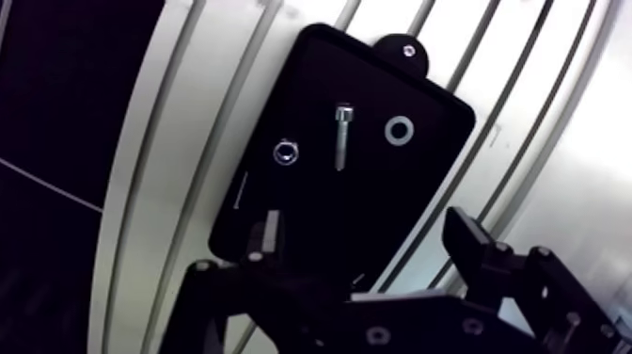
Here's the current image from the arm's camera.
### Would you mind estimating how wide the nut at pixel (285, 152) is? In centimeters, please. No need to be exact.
2 cm

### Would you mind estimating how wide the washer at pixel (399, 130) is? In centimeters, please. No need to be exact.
2 cm

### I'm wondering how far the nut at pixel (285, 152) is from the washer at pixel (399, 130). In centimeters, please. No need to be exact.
9 cm

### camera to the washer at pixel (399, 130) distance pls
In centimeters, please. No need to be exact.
27 cm

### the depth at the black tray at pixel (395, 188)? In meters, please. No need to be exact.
0.29 m

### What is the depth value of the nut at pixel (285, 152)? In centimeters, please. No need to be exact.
27 cm

